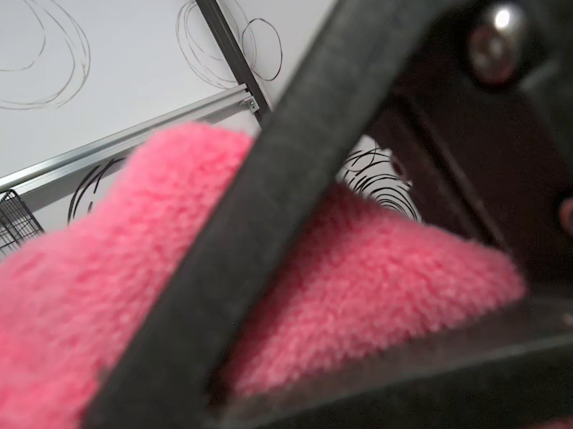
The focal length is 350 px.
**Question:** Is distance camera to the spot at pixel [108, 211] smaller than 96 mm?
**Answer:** yes

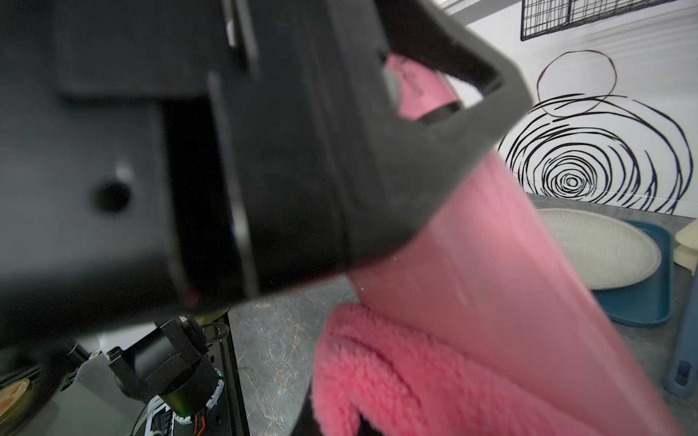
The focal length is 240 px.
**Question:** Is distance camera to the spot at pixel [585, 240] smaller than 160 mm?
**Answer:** no

